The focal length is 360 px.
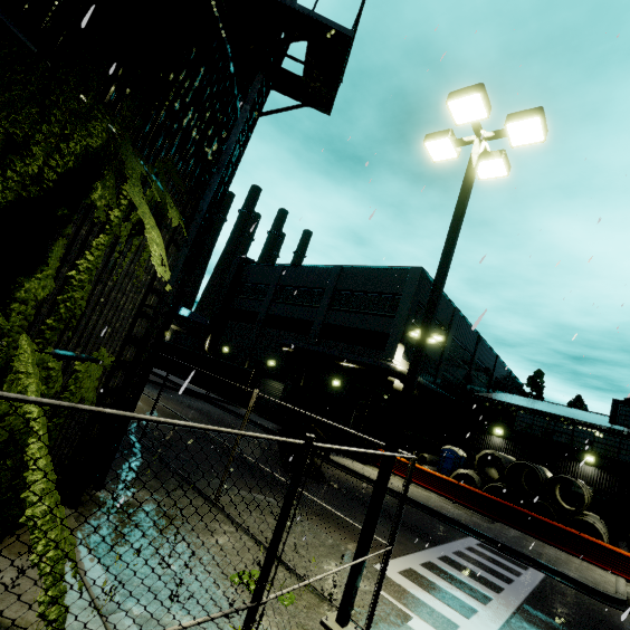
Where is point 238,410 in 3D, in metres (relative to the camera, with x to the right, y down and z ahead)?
(-6.25, 7.96, 29.51)

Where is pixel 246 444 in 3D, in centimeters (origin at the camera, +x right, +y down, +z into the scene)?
(-359, 686, 1879)

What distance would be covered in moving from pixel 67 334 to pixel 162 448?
9.05 m

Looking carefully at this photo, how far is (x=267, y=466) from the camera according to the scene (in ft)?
51.2

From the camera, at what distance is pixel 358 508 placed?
13.6 metres

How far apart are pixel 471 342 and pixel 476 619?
3246cm

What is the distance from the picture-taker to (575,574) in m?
13.3

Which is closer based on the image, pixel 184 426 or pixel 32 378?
pixel 184 426

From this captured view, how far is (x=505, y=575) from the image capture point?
37.5ft

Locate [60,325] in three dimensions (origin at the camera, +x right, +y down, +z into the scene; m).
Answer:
(-3.52, 0.16, 5.11)

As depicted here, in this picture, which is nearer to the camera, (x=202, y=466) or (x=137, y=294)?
(x=137, y=294)

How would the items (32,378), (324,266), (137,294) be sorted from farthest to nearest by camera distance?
1. (324,266)
2. (137,294)
3. (32,378)

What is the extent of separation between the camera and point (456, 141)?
815 centimetres

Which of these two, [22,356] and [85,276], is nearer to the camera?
[22,356]

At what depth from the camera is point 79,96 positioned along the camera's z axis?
14.9 ft

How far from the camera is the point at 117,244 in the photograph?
580cm

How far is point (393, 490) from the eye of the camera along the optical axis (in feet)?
59.3

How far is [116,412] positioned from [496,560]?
15779mm

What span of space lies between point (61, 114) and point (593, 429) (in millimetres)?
32245

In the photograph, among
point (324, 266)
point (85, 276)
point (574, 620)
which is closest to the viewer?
point (85, 276)

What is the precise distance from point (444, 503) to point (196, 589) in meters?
18.0

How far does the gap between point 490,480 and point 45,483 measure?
2511 cm

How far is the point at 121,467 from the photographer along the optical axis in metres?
9.85
